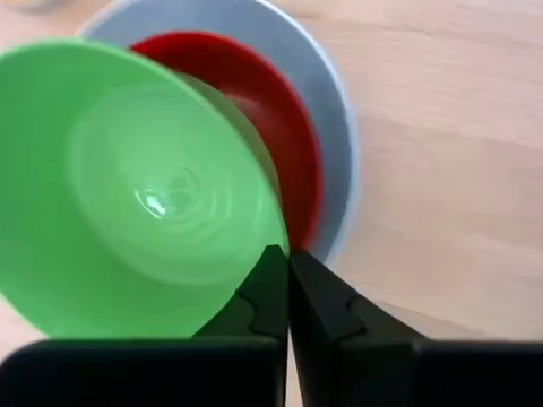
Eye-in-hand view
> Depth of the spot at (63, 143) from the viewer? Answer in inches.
5.4
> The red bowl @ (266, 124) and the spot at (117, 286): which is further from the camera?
red bowl @ (266, 124)
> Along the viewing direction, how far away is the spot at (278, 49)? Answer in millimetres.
210
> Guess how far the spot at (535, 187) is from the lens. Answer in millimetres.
185
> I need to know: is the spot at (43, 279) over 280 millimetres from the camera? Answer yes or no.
No.
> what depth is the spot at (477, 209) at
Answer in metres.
0.191
